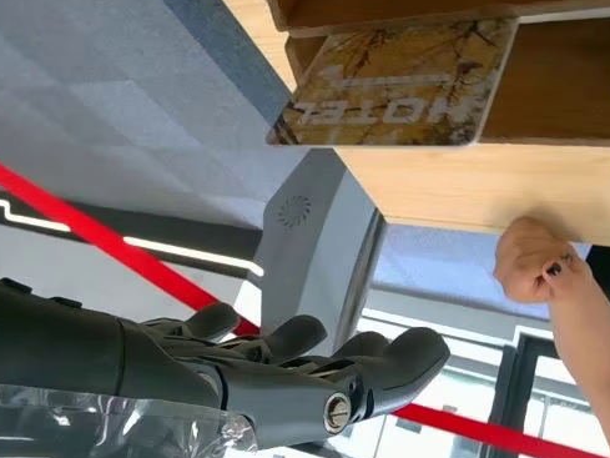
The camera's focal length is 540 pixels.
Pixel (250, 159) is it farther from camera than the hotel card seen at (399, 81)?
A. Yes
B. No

A.

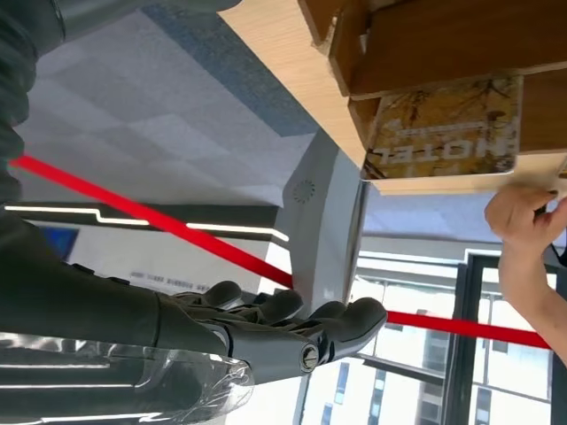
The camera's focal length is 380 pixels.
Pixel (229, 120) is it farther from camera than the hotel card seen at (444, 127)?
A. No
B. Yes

B.

